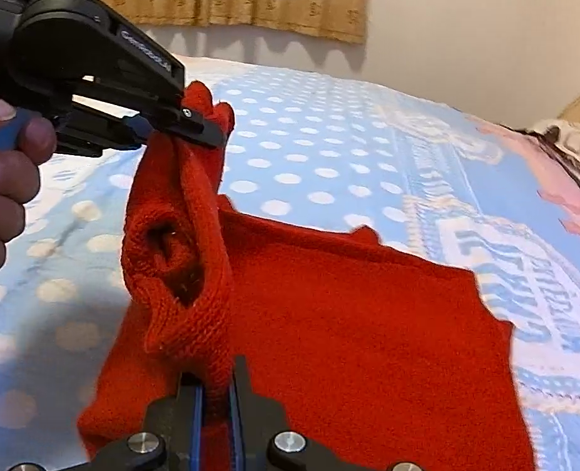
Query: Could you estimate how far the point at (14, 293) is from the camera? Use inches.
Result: The point at (14, 293) has a depth from the camera of 9.2 in.
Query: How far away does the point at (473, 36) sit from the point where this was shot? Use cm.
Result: The camera is separated from the point at (473, 36) by 174.2 cm.
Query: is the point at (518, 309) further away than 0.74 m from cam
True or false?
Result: false
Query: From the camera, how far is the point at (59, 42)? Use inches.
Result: From the viewpoint of this photo, the point at (59, 42) is 4.0 in away.
